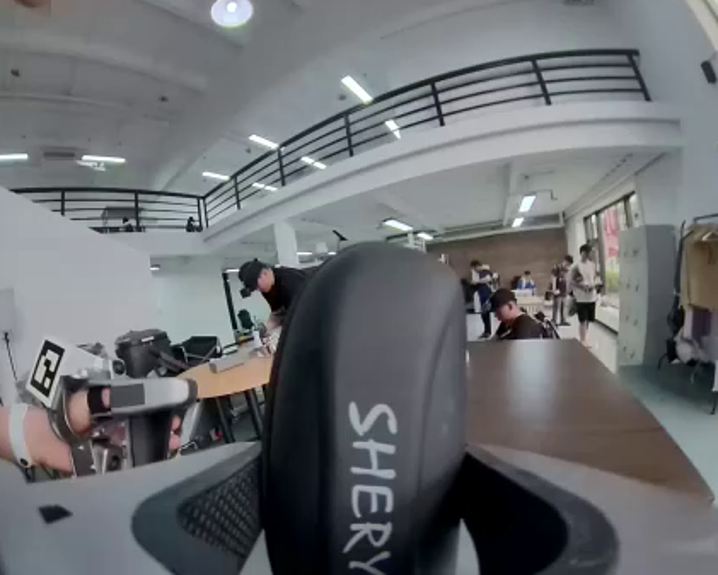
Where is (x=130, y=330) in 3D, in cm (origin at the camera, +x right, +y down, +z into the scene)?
(-279.3, 43.3, 252.0)

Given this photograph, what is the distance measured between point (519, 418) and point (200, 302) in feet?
23.817

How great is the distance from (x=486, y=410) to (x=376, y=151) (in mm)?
3117

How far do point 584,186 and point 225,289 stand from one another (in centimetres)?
851.5

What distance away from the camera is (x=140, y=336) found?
2.169 metres

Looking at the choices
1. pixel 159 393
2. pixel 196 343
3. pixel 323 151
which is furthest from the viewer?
pixel 323 151

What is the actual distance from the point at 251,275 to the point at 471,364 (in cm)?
168.2

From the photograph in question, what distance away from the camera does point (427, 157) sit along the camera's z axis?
2.820 meters

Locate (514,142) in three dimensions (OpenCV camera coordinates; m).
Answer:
(1.616, -1.584, 2.350)

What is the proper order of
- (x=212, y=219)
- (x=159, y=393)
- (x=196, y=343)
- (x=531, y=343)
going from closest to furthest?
(x=159, y=393) → (x=531, y=343) → (x=196, y=343) → (x=212, y=219)

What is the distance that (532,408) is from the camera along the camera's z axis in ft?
2.122

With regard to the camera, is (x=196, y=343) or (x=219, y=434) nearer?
(x=219, y=434)

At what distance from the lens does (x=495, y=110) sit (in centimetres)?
253.7

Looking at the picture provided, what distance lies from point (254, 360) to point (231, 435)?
0.642 metres

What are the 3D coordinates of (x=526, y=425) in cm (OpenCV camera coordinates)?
(46.7, 37.2, 57.0)

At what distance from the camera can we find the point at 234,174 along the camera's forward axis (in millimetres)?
4660

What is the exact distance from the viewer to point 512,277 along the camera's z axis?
19.476 feet

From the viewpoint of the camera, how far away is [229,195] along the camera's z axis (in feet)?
16.698

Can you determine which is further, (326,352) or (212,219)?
(212,219)

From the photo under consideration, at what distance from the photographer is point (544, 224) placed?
540.3 centimetres

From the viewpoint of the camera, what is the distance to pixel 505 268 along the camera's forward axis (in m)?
5.997

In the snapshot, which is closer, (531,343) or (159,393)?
(159,393)

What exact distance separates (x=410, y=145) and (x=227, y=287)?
19.435ft
